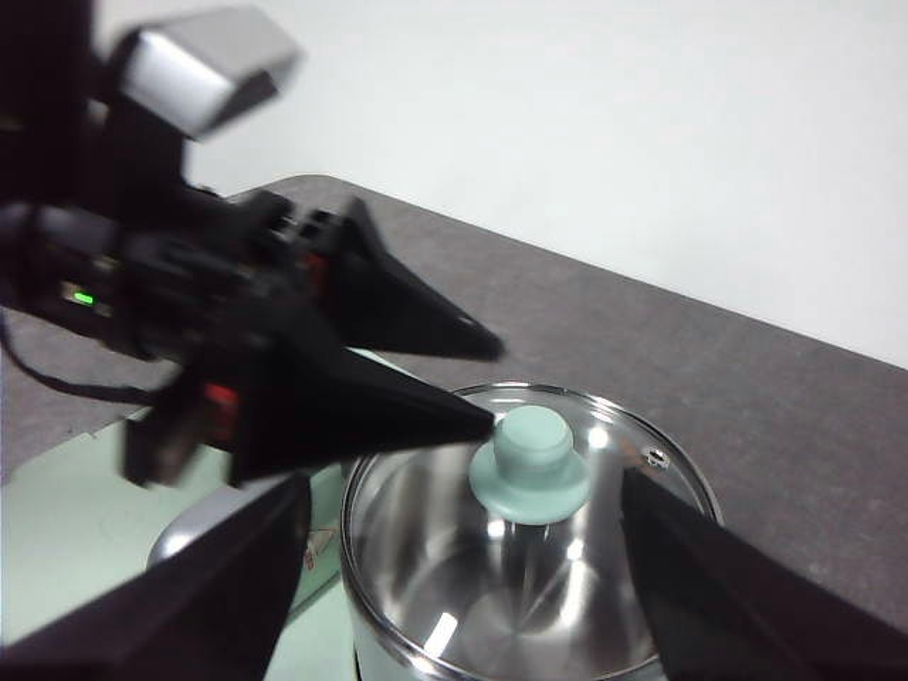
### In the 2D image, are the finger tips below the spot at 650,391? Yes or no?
Yes.

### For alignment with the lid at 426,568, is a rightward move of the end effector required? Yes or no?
no

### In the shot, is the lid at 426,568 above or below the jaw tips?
In the shot, the lid at 426,568 is below the jaw tips.

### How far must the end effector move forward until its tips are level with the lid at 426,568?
Around 5 in to go.

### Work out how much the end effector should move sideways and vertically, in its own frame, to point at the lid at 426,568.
Move 1 in to the left and 5 in down.

